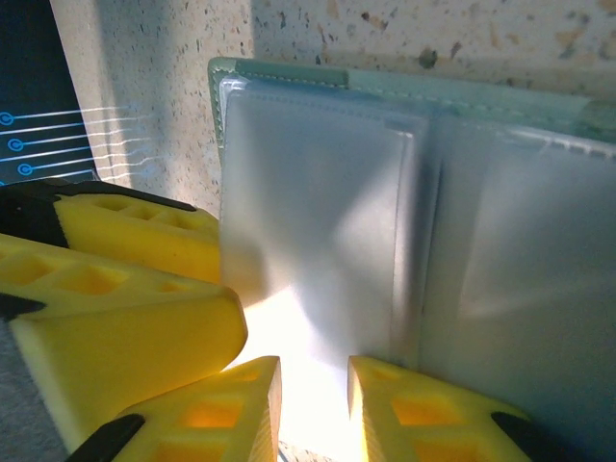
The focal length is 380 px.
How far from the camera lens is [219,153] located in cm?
14.1

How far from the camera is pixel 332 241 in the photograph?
0.285ft

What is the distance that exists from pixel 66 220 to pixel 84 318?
6.3 centimetres

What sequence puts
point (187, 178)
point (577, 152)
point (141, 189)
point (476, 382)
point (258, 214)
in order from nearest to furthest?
point (577, 152)
point (476, 382)
point (258, 214)
point (187, 178)
point (141, 189)

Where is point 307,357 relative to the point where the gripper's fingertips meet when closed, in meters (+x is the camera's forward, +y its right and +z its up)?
(0.012, -0.002, 0.000)

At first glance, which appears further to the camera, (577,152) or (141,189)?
(141,189)

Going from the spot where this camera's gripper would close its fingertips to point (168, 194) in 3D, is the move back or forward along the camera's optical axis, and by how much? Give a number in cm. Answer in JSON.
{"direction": "forward", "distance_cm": 14.5}

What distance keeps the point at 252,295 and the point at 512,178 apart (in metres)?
0.075

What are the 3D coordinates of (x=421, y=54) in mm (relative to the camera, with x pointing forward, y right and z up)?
(65, 19, 31)

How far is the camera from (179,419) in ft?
0.212

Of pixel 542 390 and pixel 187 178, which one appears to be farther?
pixel 187 178

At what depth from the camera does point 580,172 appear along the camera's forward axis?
50mm

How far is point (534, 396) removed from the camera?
0.063 m

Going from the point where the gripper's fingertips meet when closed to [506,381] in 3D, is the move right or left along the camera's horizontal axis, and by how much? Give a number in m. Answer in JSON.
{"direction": "right", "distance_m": 0.034}

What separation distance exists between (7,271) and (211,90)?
0.276 feet

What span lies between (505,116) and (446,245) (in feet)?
0.080

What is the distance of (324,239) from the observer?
0.290ft

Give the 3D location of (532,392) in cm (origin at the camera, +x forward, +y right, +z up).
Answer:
(6.3, 3.8, -2.7)

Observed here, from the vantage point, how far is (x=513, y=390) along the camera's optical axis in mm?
66

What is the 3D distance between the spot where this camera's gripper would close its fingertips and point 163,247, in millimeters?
55

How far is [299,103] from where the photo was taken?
8.2 cm

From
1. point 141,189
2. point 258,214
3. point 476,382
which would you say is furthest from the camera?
point 141,189

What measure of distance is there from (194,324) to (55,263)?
0.107 ft

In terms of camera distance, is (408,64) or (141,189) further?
(141,189)

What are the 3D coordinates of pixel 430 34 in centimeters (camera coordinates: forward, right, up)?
(6.2, 2.0, 3.3)

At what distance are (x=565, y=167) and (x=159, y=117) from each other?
0.202 metres

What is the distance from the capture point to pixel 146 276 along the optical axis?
0.078 meters
